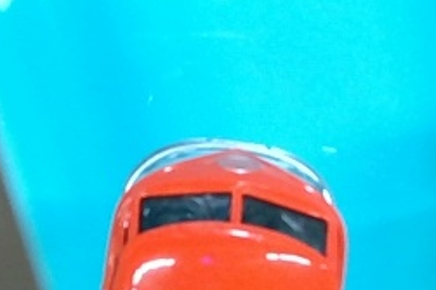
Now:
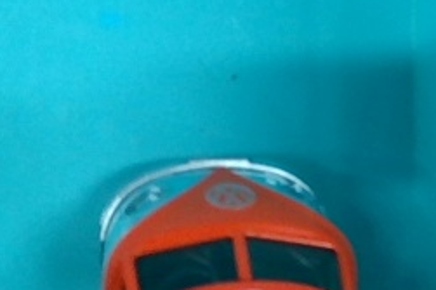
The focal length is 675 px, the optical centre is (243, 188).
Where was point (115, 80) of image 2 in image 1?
[405, 83]
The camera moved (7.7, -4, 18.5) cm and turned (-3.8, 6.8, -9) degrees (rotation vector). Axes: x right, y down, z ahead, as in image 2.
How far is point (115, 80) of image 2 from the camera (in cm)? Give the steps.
In image 1: (405, 83)
Lens distortion: small
Without the rotation = (405, 83) rotated by (3.8, -6.8, 9) degrees = (341, 60)
Parallax in x = 341 - 115 = 226 px
Pixels from centre = 341 - 243 = 98 px
Depth = (focal length * move right - pixels from centre * move ahead) / parallax = (675 * 7.7 - 98 * 18.5) / 226 = (5197.5 - 1813) / 226 = 3384.5 / 226 = 15.0 cm
